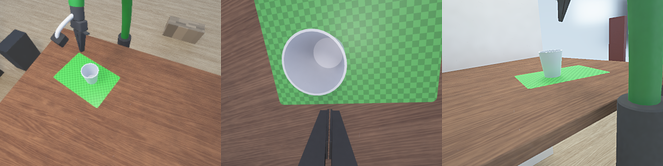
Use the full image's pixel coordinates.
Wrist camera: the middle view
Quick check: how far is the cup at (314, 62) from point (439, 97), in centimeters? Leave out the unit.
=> 23.4
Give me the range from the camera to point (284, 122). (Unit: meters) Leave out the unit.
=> 0.360
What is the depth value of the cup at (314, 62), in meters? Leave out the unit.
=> 0.283
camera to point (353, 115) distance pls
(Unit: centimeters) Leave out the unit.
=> 31.8
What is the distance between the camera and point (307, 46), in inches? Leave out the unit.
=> 9.9
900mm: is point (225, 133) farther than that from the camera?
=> no
